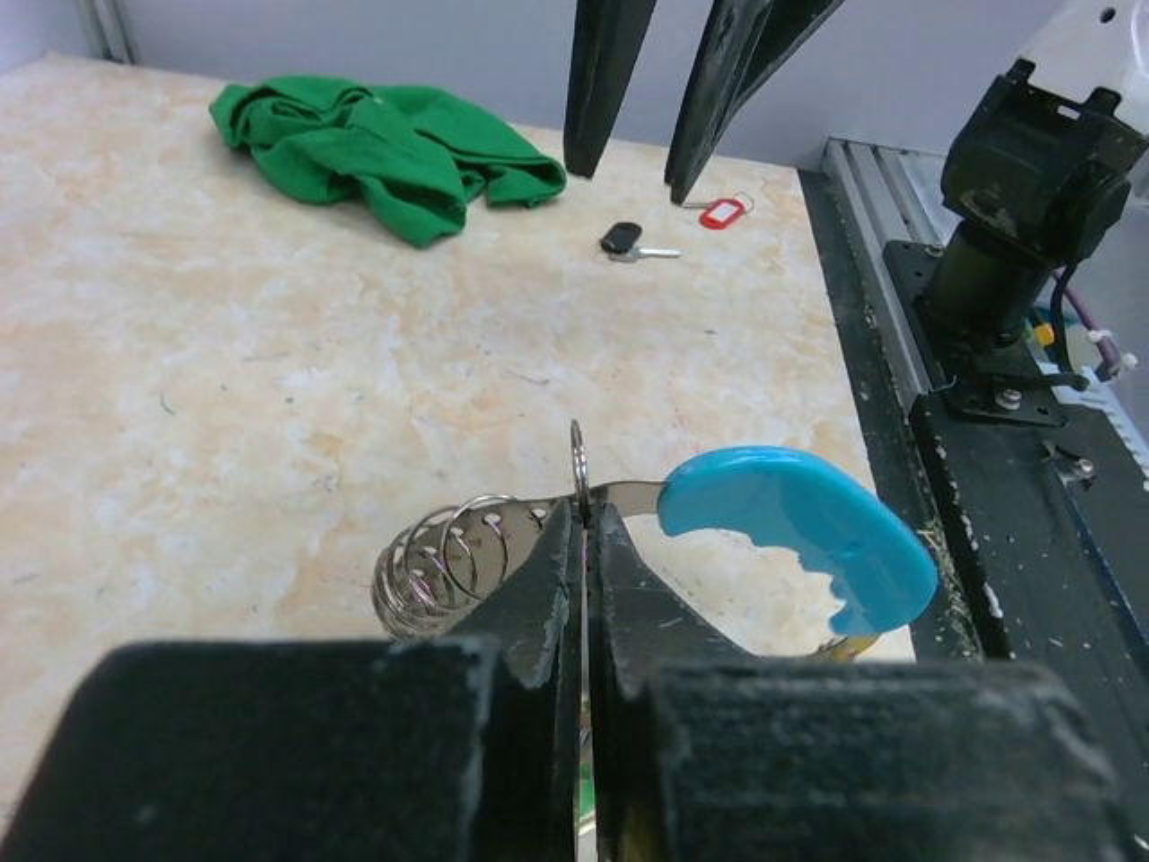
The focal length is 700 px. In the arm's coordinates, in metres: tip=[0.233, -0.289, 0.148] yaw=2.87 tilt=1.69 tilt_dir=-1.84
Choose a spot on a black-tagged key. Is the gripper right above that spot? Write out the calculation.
Black-tagged key: pixel (623, 234)
Spot straight below the gripper: (566, 776)
Offset right in the image ≈ 0.031 m
Offset up in the image ≈ 0.376 m
Image right, in the arm's axes = (cos(yaw), sin(yaw)) = (cos(2.87), sin(2.87)) = (-0.963, 0.268)
Image up, in the arm's axes = (-sin(yaw), cos(yaw)) = (-0.268, -0.963)
Move = offset right × image right + offset up × image up = 0.031 × (-0.963, 0.268) + 0.376 × (-0.268, -0.963) = (-0.131, -0.354) m
Target = tip + move = (0.233, -0.289) + (-0.131, -0.354) = (0.102, -0.643) m
Distance to move = √((-0.131)² + (-0.354)²) = 0.377 m
Lined up (within 0.02 m)? 0.377 ≥ 0.02, so no
